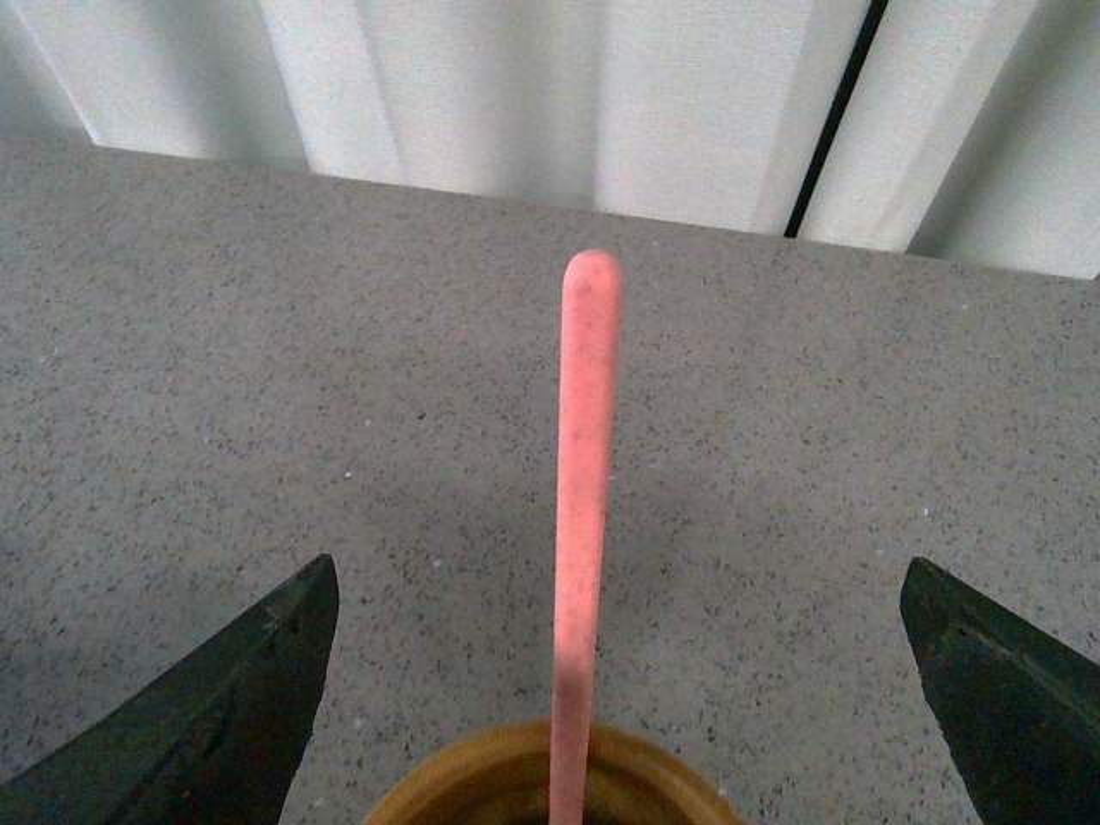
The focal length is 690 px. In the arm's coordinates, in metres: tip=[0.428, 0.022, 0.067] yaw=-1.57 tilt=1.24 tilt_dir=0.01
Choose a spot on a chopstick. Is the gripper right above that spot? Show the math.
Chopstick: at (583, 516)
Going straight down, the gripper lands at: (604, 574)
Error right in the image ≈ -0.003 m
Error up in the image ≈ 0.001 m
Image right, in the arm's axes = (cos(yaw), sin(yaw)) = (cos(-1.57), sin(-1.57)) = (0.001, -1.000)
Image up, in the arm's axes = (-sin(yaw), cos(yaw)) = (1.000, 0.001)
Move = error right * image right + error up * image up = -0.003 * (0.001, -1.000) + 0.001 * (1.000, 0.001) = (0.001, 0.003) m
Goal = tip + move = (0.428, 0.022) + (0.001, 0.003) = (0.429, 0.025) m
Length of the move = sqrt(0.001^2 + 0.003^2) = 0.003 m
Lined up (within 0.02 m)? 0.003 < 0.02, so yes
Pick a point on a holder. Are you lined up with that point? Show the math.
Holder: at (452, 782)
Going straight down, the gripper lands at: (604, 574)
Error right in the image ≈ -0.024 m
Error up in the image ≈ -0.020 m
Image right, in the arm's axes = (cos(yaw), sin(yaw)) = (cos(-1.57), sin(-1.57)) = (0.001, -1.000)
Image up, in the arm's axes = (-sin(yaw), cos(yaw)) = (1.000, 0.001)
Move = error right * image right + error up * image up = -0.024 * (0.001, -1.000) + (-0.020) * (1.000, 0.001) = (-0.020, 0.024) m
Goal = tip + move = (0.428, 0.022) + (-0.020, 0.024) = (0.408, 0.046) m
Length of the move = sqrt((-0.020)^2 + 0.024^2) = 0.031 m
Lined up (within 0.02 m)? 0.031 >= 0.02, so no
